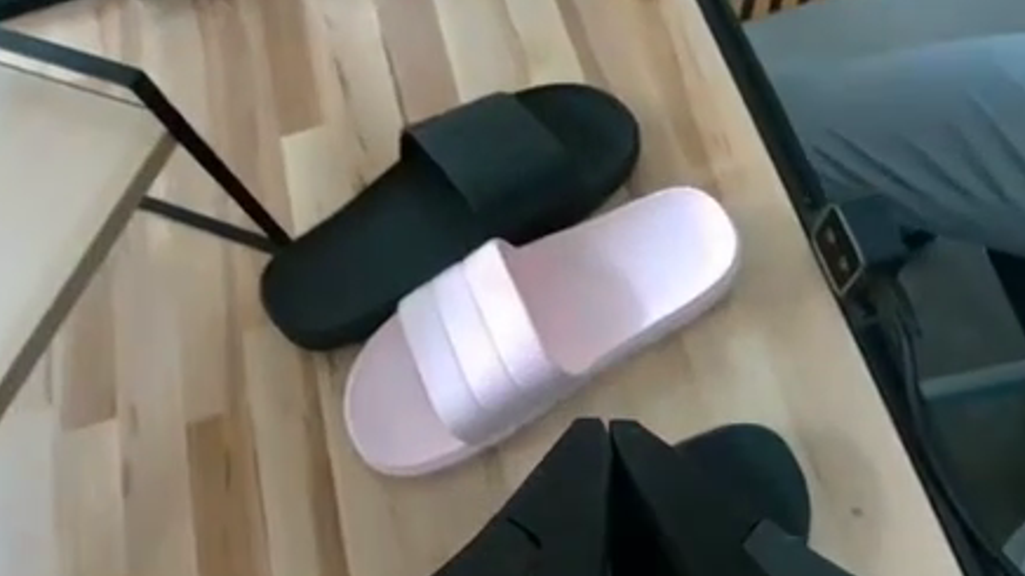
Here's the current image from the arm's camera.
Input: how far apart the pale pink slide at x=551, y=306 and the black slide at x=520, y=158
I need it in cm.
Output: Approximately 8.9 centimeters.
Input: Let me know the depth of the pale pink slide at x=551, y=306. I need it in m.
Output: Approximately 0.455 meters.
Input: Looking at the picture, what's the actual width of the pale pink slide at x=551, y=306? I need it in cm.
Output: I'd put it at 9.3 centimeters.
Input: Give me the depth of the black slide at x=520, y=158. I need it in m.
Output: Estimated at 0.451 meters.
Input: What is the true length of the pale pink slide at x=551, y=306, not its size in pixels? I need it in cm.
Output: It's 25.0 centimeters long.
